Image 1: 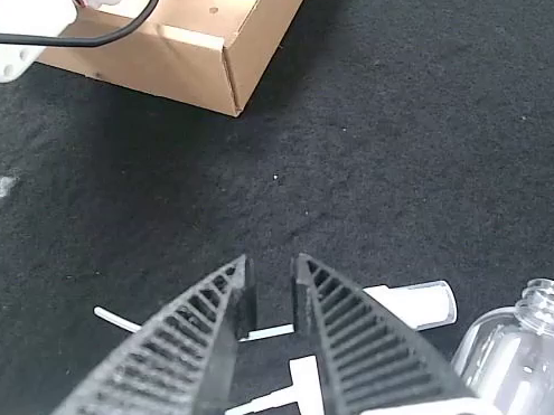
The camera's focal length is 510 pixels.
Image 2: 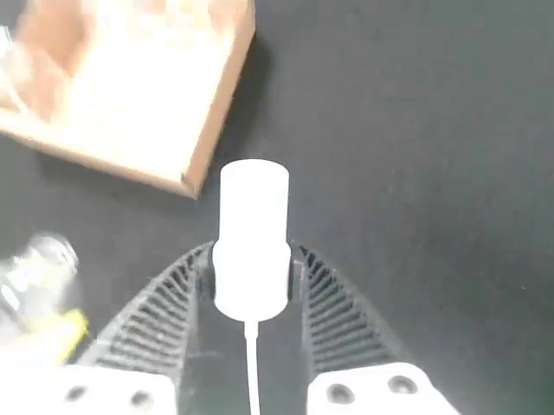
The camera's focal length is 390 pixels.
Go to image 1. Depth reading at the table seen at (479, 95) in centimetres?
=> 26.8 centimetres
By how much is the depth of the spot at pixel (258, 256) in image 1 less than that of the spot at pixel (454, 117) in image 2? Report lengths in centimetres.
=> 8.0 centimetres
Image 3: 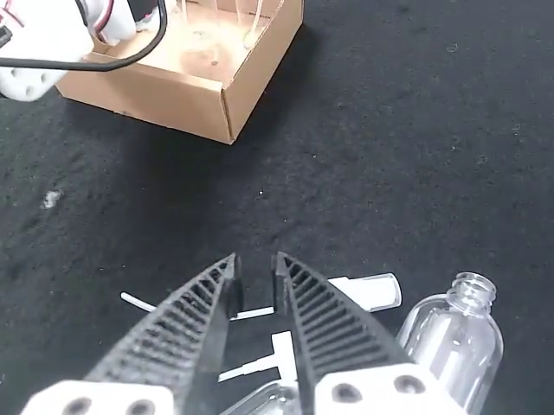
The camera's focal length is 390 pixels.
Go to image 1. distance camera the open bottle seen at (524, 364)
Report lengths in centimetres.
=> 17.1 centimetres
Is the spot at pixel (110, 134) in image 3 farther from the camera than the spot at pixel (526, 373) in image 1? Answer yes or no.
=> yes
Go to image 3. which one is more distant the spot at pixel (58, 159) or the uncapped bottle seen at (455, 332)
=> the spot at pixel (58, 159)
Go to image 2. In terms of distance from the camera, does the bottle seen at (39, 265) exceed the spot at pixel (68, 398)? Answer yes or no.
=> yes
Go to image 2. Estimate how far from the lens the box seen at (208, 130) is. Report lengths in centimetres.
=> 30.3 centimetres
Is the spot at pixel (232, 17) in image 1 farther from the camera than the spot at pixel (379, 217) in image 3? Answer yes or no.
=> yes
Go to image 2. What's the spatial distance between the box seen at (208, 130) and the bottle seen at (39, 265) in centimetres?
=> 15.2 centimetres
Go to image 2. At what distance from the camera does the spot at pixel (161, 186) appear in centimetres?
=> 31.9 centimetres
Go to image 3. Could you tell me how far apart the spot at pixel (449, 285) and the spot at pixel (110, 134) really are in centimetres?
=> 24.5 centimetres
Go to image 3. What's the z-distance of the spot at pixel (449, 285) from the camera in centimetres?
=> 21.9 centimetres
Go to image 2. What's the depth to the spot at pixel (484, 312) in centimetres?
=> 28.7 centimetres
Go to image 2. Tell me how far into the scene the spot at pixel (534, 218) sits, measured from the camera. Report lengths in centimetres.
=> 29.7 centimetres
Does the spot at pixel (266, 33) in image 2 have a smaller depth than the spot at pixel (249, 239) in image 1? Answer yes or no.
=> no
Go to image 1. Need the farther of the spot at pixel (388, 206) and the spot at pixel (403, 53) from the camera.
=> the spot at pixel (403, 53)
